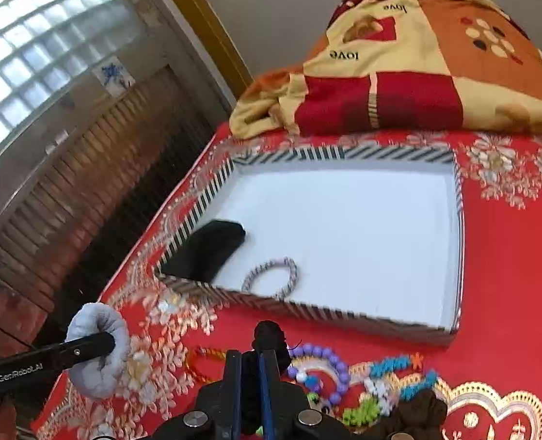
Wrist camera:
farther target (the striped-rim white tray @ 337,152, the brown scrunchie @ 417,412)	The striped-rim white tray
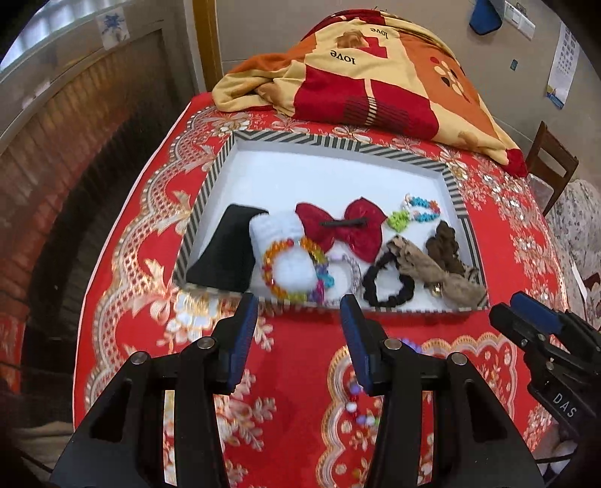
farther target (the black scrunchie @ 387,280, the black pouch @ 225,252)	The black scrunchie
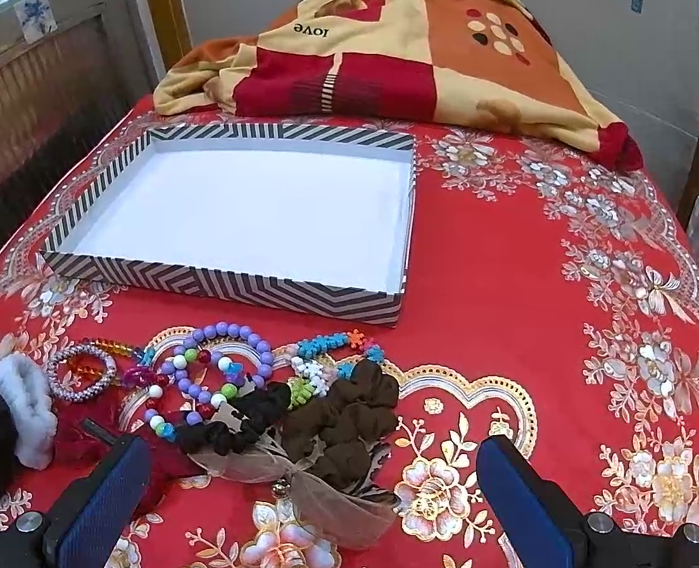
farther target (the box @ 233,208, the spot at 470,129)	The spot at 470,129
